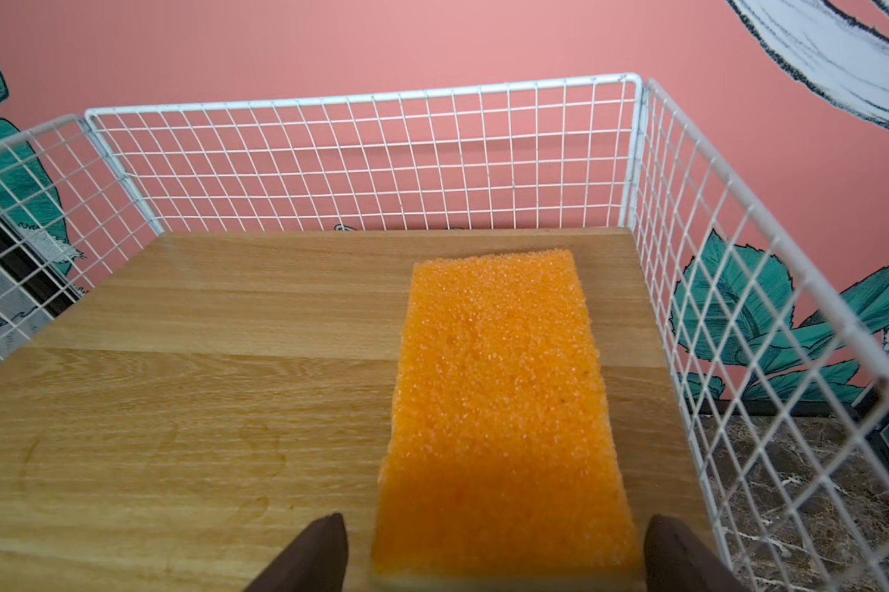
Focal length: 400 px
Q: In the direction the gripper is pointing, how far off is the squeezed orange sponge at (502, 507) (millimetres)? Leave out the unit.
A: 5
